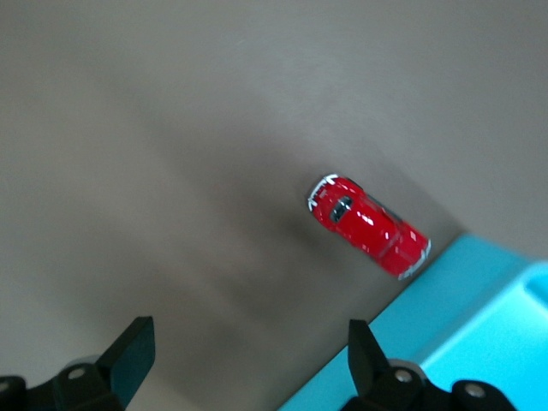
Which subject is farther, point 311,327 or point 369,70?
point 311,327

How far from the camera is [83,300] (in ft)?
1.129

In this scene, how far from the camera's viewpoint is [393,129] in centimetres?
28.6

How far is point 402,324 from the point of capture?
273mm

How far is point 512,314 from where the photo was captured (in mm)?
311

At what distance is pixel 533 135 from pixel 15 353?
0.561 metres

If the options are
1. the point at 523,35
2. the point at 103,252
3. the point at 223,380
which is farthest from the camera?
the point at 223,380

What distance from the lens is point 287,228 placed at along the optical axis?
31.2cm

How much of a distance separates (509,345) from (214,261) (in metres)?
0.297

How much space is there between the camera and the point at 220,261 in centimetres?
32.4

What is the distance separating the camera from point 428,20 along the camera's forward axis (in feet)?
0.873

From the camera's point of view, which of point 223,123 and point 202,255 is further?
point 202,255

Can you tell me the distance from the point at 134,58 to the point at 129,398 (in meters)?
0.270

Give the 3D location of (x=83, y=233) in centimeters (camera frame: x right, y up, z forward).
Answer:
(-19.2, -2.6, 32.8)

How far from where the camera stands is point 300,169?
0.984 feet

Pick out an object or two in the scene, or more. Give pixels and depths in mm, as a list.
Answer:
- box wall [466,330]: 212 mm
- toy [370,228]: 268 mm

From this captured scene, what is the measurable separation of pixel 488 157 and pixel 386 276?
5.42 inches

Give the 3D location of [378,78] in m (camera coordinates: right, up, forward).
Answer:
(0.087, 0.108, 0.278)
